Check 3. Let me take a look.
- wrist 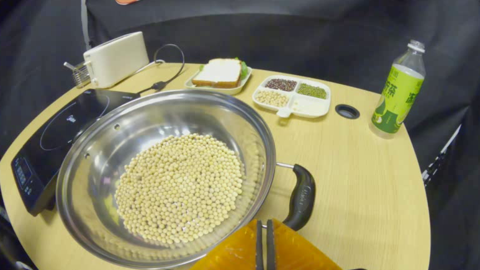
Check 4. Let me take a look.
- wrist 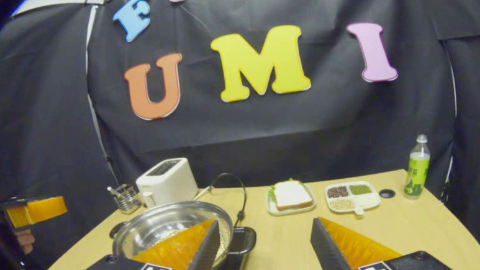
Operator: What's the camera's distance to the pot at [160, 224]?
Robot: The camera is 40.9 cm from the pot at [160, 224].
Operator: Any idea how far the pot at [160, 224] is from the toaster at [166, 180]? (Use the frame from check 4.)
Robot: My estimate is 19.3 cm.
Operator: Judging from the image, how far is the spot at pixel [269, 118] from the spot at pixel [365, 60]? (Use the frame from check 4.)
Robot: That's roughly 49.4 cm.
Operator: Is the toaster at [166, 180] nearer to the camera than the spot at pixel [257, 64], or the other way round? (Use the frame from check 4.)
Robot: the toaster at [166, 180]
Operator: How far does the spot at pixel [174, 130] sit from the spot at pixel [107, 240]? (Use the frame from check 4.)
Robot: Somewhere around 58.3 cm.
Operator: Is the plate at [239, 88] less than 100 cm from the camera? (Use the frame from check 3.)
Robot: Yes.
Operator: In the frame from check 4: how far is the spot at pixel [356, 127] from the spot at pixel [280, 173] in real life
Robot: Looks like 38.9 cm.
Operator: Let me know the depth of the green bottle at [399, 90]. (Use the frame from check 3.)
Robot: 23.5 cm from the camera.
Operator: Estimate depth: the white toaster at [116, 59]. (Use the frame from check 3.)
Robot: Maybe 52.2 cm.
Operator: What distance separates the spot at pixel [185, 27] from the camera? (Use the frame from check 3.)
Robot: Estimated at 63.2 cm.
